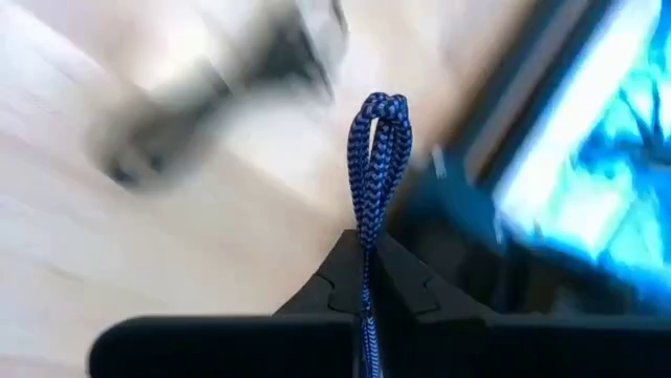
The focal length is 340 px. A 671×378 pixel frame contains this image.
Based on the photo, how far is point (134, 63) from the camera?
0.16 metres

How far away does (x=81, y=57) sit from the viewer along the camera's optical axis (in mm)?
145

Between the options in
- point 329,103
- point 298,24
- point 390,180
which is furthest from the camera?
point 329,103

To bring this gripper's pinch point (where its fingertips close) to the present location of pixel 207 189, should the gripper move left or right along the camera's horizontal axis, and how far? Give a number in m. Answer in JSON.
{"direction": "left", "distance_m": 0.080}

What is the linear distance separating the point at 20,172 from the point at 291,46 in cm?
14.0

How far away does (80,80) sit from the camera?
0.15 m

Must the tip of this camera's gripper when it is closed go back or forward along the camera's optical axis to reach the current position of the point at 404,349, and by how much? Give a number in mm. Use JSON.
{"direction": "back", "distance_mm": 43}

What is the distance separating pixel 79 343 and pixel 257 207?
0.11 meters

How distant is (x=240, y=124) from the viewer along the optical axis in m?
0.19

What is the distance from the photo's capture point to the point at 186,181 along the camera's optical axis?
0.18 m

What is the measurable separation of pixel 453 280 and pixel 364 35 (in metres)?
0.16

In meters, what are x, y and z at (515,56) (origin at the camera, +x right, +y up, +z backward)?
(0.140, 0.101, -0.262)

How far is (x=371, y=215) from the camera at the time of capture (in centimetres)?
9.7

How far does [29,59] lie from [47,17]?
0.02 meters

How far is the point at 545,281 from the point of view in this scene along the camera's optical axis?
14.5 cm

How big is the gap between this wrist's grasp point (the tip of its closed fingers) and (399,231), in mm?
132

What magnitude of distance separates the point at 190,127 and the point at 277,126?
0.155 ft

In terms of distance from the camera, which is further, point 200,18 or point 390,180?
point 200,18

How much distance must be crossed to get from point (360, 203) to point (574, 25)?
30.2 cm

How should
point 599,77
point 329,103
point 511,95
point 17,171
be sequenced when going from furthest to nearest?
point 599,77
point 511,95
point 329,103
point 17,171

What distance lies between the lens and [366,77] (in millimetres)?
218

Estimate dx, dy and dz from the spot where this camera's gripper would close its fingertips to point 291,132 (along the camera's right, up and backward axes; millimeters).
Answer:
(-36, 51, -94)

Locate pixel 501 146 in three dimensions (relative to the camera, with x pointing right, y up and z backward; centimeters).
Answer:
(13.8, 3.4, -28.0)

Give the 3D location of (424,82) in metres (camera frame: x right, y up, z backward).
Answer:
(0.064, 0.075, -0.242)

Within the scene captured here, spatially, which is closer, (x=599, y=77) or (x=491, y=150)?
(x=491, y=150)

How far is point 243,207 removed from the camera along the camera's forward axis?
0.657 ft

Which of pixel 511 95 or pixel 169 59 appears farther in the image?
pixel 511 95
